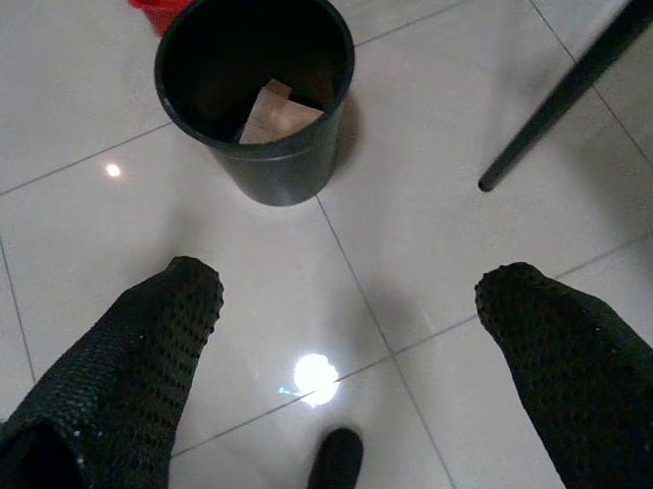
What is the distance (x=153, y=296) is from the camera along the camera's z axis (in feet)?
0.248

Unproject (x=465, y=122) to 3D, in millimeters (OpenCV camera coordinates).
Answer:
(248, -205, 722)

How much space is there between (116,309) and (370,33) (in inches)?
31.89

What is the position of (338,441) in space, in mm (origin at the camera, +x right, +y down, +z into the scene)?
(20, 296, 598)

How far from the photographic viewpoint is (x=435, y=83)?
0.740m

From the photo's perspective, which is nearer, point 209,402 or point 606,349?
point 606,349

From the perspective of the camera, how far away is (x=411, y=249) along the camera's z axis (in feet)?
2.245

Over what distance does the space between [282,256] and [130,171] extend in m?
0.317

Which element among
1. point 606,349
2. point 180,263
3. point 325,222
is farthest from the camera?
point 325,222

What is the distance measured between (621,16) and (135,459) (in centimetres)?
47.5

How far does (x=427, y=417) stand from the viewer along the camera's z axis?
623mm

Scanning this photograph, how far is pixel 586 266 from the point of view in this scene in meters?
0.668

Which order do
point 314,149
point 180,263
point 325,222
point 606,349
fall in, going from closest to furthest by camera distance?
point 606,349 < point 180,263 < point 314,149 < point 325,222

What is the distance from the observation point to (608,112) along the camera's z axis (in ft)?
2.378

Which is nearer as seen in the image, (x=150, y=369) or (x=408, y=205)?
(x=150, y=369)

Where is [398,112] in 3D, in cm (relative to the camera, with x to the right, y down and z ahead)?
(13.0, -22.5, 72.9)

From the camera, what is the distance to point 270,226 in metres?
0.698

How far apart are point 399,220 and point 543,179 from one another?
0.262m

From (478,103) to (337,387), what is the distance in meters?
0.544

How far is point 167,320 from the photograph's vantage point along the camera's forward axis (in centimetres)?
7.6

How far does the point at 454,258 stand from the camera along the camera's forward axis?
679 mm

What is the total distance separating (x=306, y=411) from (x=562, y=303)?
61.9 centimetres

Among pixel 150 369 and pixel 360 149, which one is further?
pixel 360 149
